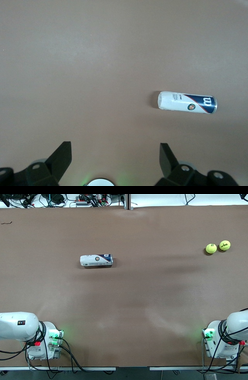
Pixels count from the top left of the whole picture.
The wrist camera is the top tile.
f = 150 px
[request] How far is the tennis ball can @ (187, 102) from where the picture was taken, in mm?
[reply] 573 mm
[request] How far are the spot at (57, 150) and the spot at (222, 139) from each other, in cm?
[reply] 75.1 cm
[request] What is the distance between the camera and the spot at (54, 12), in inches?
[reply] 23.3 in
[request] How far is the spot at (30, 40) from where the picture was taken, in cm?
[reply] 60.9 cm
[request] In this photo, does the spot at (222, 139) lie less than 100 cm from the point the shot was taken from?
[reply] Yes
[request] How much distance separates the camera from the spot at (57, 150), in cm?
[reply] 13.0 cm
